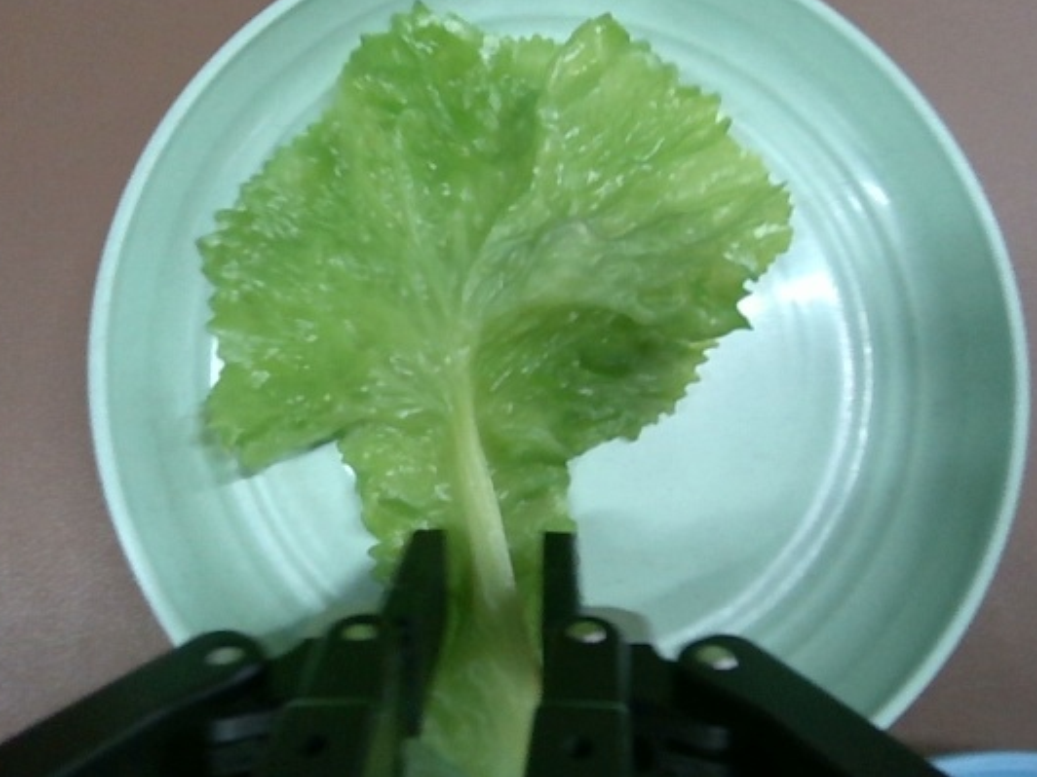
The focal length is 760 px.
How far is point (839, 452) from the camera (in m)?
0.18
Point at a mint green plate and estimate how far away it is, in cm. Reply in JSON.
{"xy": [815, 511], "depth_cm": 17.8}
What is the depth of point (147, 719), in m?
0.10
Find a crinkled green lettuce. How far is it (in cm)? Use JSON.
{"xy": [490, 263], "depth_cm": 16.1}
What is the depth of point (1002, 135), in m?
0.21
